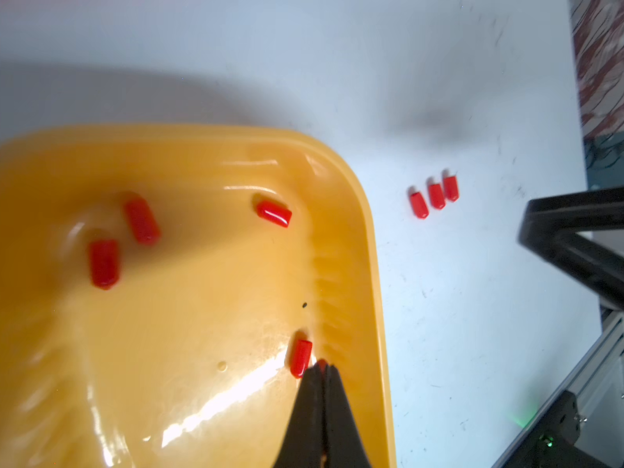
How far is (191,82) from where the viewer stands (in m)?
0.161

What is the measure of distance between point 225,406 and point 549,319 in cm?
42.2

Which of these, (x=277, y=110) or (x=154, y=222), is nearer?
(x=154, y=222)

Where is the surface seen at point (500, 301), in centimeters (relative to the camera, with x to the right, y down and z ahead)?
(22.1, 7.4, 29.9)

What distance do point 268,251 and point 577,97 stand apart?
20.33 inches

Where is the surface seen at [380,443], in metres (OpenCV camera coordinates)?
(0.039, 0.113, 0.151)

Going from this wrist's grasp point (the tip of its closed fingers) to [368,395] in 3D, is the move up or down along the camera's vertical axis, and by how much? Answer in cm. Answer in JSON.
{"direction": "down", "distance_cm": 4.0}

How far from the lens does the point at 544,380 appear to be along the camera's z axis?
34.7 cm

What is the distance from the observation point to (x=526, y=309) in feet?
1.063

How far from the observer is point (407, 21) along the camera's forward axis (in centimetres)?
23.2

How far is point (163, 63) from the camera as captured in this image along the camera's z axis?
0.508 ft

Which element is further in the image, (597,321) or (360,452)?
(597,321)

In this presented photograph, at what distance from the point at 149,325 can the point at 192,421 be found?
0.205ft

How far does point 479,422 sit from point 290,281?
0.281 metres

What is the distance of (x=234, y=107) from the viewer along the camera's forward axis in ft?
0.563

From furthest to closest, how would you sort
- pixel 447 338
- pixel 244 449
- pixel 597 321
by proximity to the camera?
pixel 597 321
pixel 447 338
pixel 244 449

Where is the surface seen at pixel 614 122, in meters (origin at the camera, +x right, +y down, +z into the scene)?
(0.476, -0.164, 0.389)

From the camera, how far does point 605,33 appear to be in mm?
373

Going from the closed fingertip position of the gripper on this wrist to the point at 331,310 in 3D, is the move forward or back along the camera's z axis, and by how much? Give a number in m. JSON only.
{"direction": "forward", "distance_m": 0.087}

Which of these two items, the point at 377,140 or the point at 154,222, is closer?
the point at 154,222

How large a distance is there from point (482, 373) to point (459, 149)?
0.233 metres

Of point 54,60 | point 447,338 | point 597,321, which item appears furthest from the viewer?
point 597,321

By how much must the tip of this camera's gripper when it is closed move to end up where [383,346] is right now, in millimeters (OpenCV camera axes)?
(35, 9, 46)

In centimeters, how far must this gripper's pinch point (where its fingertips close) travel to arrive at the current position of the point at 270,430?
12.2

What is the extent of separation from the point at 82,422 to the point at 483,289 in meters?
0.343

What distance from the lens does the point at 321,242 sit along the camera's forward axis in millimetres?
183

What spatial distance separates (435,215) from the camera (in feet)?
0.823
